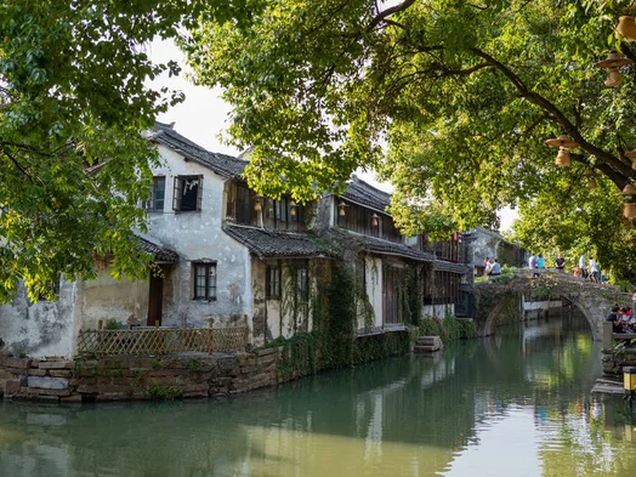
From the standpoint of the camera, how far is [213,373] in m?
17.8

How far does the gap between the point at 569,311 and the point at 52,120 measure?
77091 millimetres

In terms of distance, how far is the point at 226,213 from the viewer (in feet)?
67.8

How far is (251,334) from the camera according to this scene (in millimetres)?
19904

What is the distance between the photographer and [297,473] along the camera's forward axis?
1091 cm

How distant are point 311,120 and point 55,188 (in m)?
4.02

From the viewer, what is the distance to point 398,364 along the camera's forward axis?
2689cm

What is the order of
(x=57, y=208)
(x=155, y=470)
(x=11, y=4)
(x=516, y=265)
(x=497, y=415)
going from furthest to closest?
(x=516, y=265) > (x=497, y=415) > (x=155, y=470) > (x=57, y=208) > (x=11, y=4)

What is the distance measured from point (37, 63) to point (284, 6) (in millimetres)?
4841

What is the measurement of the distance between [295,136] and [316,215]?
1468 centimetres

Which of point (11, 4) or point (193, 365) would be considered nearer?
point (11, 4)

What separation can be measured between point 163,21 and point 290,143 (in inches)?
157

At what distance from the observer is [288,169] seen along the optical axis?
1059 centimetres

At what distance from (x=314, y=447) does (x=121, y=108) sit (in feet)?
27.4

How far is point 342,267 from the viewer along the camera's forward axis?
24.2 m

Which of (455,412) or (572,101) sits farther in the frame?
(455,412)

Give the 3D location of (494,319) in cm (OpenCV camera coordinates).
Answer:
(1170, 539, 4244)

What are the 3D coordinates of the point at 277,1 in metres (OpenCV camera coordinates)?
(-0.61, -3.57, 9.70)

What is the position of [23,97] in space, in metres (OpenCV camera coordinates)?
(-3.24, -1.55, 7.13)

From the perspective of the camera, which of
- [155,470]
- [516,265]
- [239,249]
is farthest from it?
[516,265]

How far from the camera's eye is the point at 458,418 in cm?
1585

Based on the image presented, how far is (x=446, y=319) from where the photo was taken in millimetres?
37435
